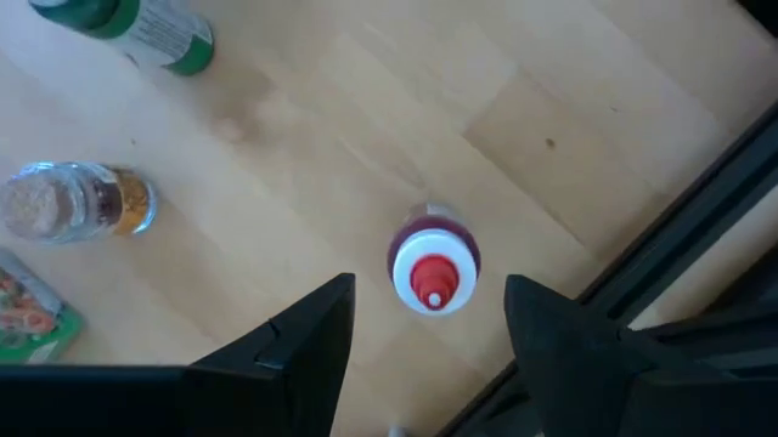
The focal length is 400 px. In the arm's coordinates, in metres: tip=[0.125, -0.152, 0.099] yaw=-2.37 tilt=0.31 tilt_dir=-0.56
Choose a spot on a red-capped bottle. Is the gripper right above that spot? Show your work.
Red-capped bottle: pixel (433, 270)
Spot straight below the gripper: (428, 284)
Error right in the image ≈ 0.001 m
Error up in the image ≈ 0.004 m
Image right, in the arm's axes = (cos(yaw), sin(yaw)) = (cos(-2.37), sin(-2.37)) = (-0.717, -0.697)
Image up, in the arm's axes = (-sin(yaw), cos(yaw)) = (0.697, -0.717)
Move = error right · image right + error up · image up = 0.001 · (-0.717, -0.697) + 0.004 · (0.697, -0.717) = (0.002, -0.004) m
New position = tip + move = (0.125, -0.152) + (0.002, -0.004) = (0.127, -0.156) m
Distance to move = √(0.002² + (-0.004)²) = 0.004 m
Lined up (within 0.02 m)? 0.004 < 0.02, so yes
